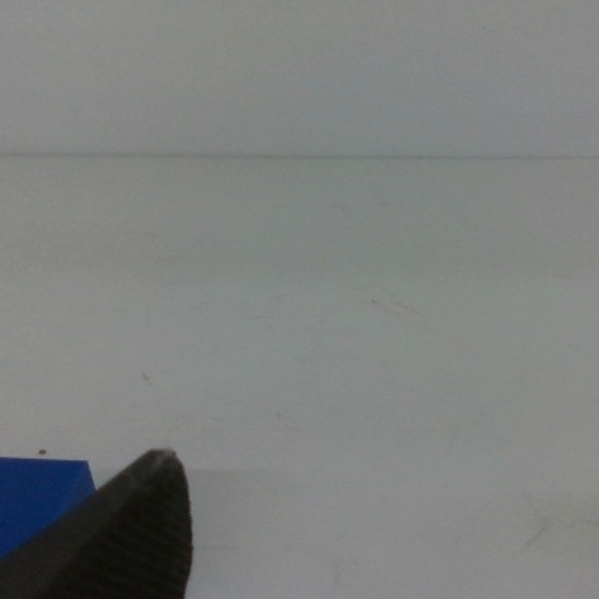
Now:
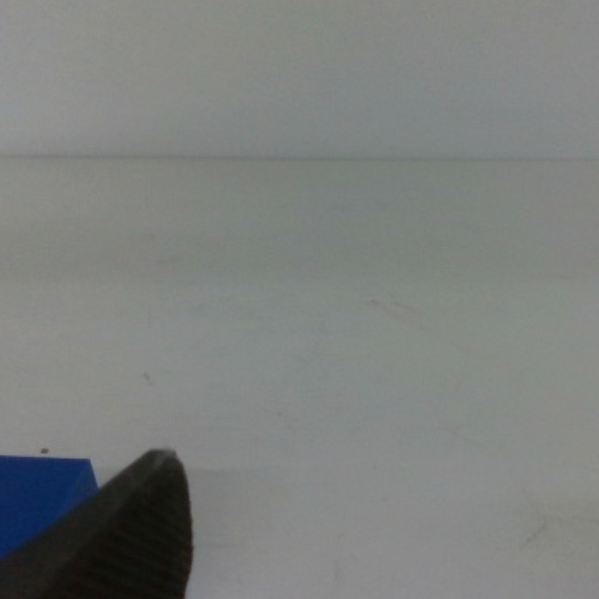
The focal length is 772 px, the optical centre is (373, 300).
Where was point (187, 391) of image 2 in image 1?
[186, 391]
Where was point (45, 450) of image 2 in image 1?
[42, 452]
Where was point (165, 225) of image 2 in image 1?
[163, 224]
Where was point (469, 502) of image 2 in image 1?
[469, 503]
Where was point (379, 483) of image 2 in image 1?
[378, 484]
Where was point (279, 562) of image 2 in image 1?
[278, 563]
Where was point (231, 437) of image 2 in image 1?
[230, 437]
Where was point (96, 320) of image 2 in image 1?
[95, 320]
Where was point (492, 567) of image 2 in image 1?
[492, 569]
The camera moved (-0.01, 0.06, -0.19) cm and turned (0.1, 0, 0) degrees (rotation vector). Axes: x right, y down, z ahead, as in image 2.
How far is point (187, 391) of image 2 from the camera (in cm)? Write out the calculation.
Match in image 1: (186, 391)
Lens distortion: small
Corrected for the turn = (186, 391) rotated by (-0.1, 0, 0) degrees = (186, 392)
Shift in x = 186 − 187 = -1 px, too small to triangulate
Depth by eye ≈ 37.6 cm
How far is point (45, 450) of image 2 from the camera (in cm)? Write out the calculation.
Match in image 1: (42, 452)
Lens distortion: small
Corrected for the turn = (42, 452) rotated by (-0.1, 0, 0) degrees = (42, 453)
Shift in x = 42 − 45 = -3 px, too small to triangulate
Depth by eye ≈ 34.1 cm
